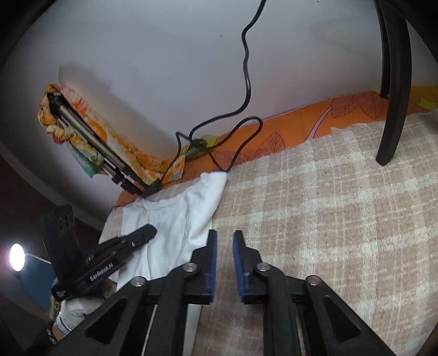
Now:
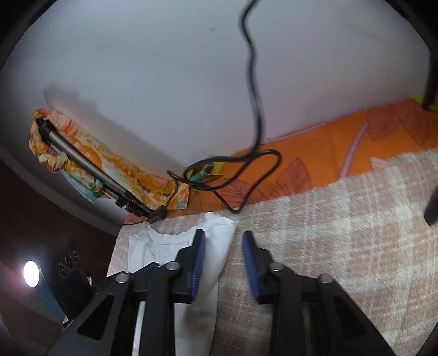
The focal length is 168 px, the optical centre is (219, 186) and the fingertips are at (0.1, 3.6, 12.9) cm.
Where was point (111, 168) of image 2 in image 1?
[114, 142]
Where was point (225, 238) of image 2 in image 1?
[218, 188]
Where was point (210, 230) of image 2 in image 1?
[204, 184]
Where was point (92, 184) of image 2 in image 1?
[94, 157]
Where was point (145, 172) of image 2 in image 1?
[142, 152]
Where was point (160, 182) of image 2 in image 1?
[156, 162]
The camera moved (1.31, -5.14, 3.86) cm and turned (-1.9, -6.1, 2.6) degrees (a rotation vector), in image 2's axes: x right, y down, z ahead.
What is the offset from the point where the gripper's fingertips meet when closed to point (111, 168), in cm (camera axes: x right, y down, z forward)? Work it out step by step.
Match in image 1: (114, 142)
Lens distortion: too large to triangulate
Depth ≈ 24.3 cm
Right of the camera ≈ -18.7 cm
Down from the camera ≈ -3.1 cm
Offset = (right, down, depth) − fingertips = (-18.7, -3.1, 24.3) − (0.1, 3.6, 12.9) = (-18.8, -6.7, 11.4) cm
Between the fingers? no
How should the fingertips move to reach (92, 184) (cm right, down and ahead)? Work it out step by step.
Match in image 1: (94, 157)
Lens distortion: large, but it mostly cancels out here
With the camera's turn undone = (94, 157) rotated by (1.9, 6.1, -2.6) degrees = (118, 158)
Shift in x = 118 − 92 = 26 px
Pixels from centre = 118 − 219 = -101 px
Depth = (focal length × move right − pixels from centre × move ahead) / shift = (168 × 1.31 − (-101) × 3.86) / 26 = (220.08 − (-389.86)) / 26 = 609.94 / 26 = 23.5 cm
Right of the camera ≈ -22.6 cm
Down from the camera ≈ -0.3 cm
Offset = (right, down, depth) − fingertips = (-22.6, -0.3, 23.5) − (0.1, 3.6, 12.9) = (-22.7, -3.9, 10.6) cm
Between the fingers? no
